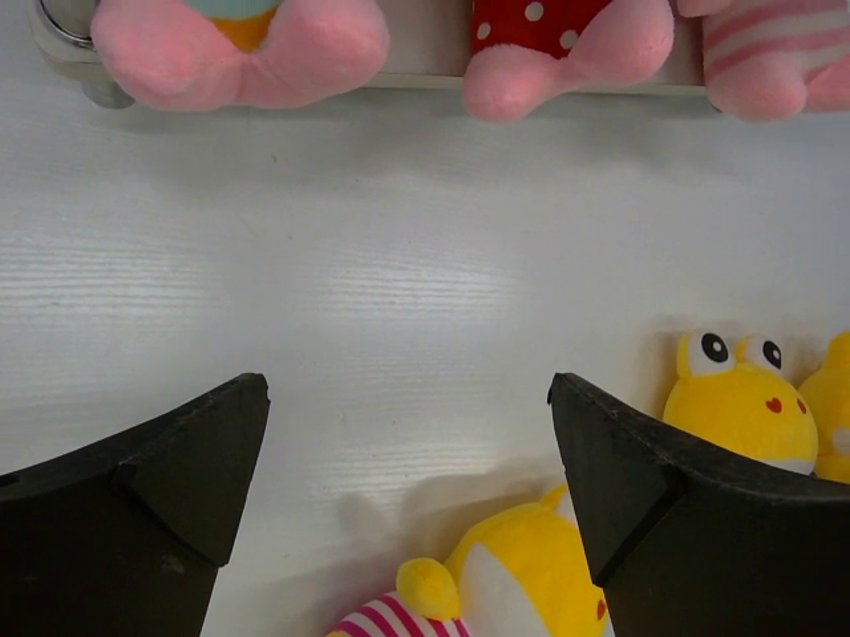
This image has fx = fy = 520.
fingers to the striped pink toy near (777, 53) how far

The fingertips are 300 millimetres from the striped pink toy near (777, 53).

